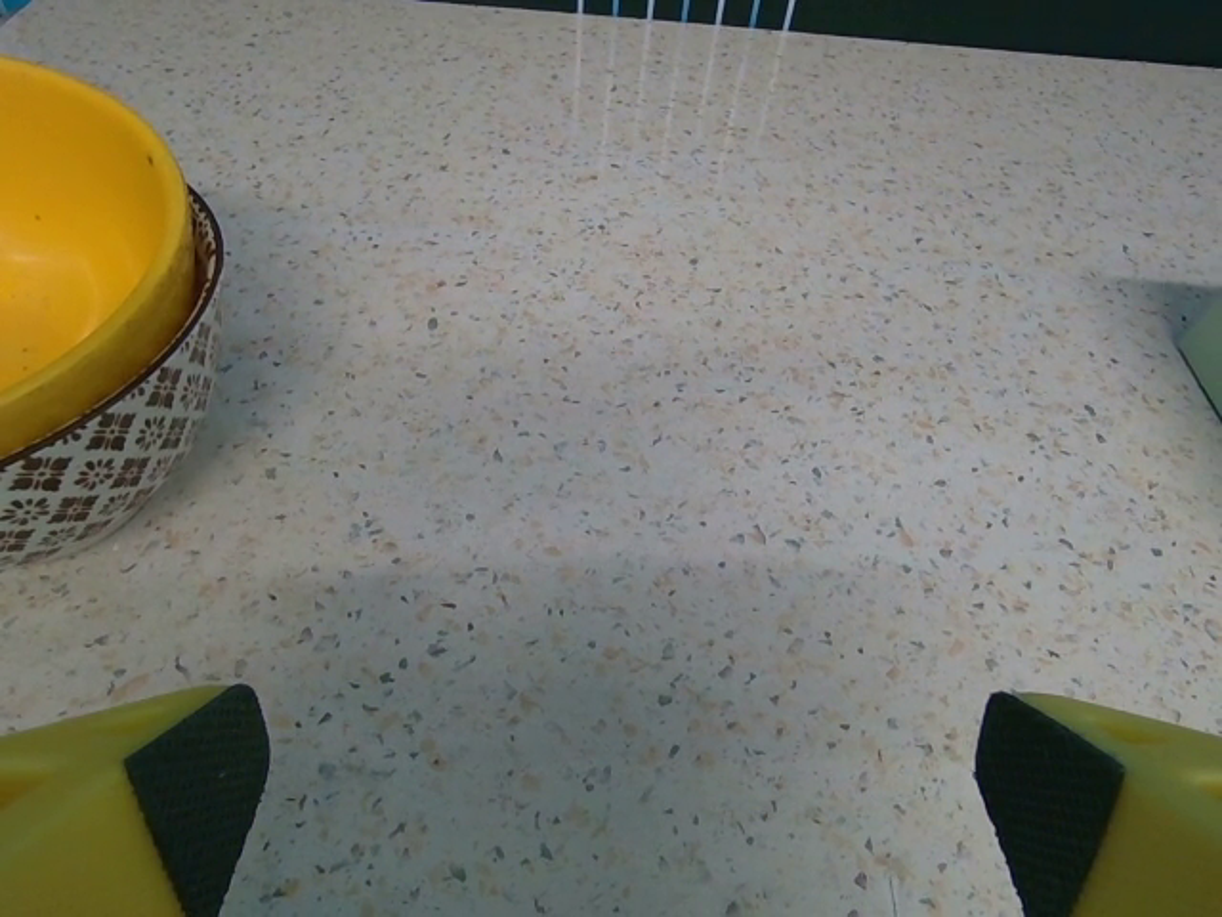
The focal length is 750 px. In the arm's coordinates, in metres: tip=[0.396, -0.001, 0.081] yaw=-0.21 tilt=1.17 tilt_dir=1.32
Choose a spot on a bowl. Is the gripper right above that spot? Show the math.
Bowl: at (77, 287)
Going straight down, the gripper lands at: (587, 856)
Error right in the image ≈ -0.136 m
Error up in the image ≈ 0.118 m
Image right, in the arm's axes = (cos(yaw), sin(yaw)) = (cos(-0.21), sin(-0.21)) = (0.978, -0.208)
Image up, in the arm's axes = (-sin(yaw), cos(yaw)) = (0.208, 0.978)
Move = error right * image right + error up * image up = -0.136 * (0.978, -0.208) + 0.118 * (0.208, 0.978) = (-0.108, 0.144) m
Goal = tip + move = (0.396, -0.001) + (-0.108, 0.144) = (0.288, 0.143) m
Length of the move = sqrt((-0.108)^2 + 0.144^2) = 0.180 m
Lined up (within 0.02 m)? 0.180 >= 0.02, so no
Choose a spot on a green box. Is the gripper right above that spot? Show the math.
Green box: at (1209, 354)
Going straight down, the gripper lands at: (587, 856)
Error right in the image ≈ 0.203 m
Error up in the image ≈ 0.153 m
Image right, in the arm's axes = (cos(yaw), sin(yaw)) = (cos(-0.21), sin(-0.21)) = (0.978, -0.208)
Image up, in the arm's axes = (-sin(yaw), cos(yaw)) = (0.208, 0.978)
Move = error right * image right + error up * image up = 0.203 * (0.978, -0.208) + 0.153 * (0.208, 0.978) = (0.230, 0.107) m
Goal = tip + move = (0.396, -0.001) + (0.230, 0.107) = (0.626, 0.106) m
Length of the move = sqrt(0.230^2 + 0.107^2) = 0.254 m
Lined up (within 0.02 m)? 0.254 >= 0.02, so no
